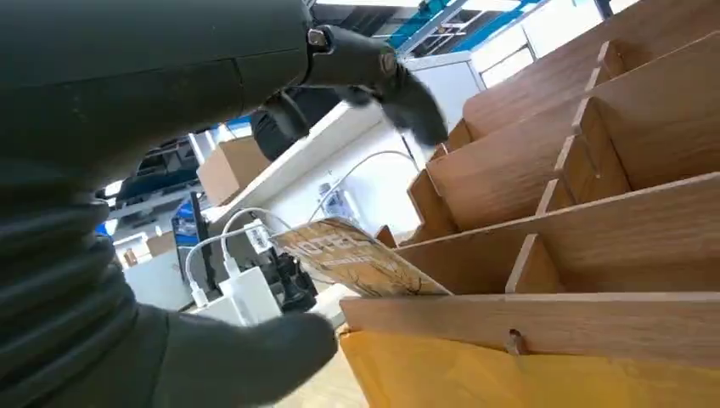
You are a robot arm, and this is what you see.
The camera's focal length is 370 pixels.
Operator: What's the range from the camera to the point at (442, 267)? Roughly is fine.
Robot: Approx. 155 mm
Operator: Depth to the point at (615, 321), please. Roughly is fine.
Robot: Approx. 86 mm
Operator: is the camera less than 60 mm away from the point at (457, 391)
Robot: No
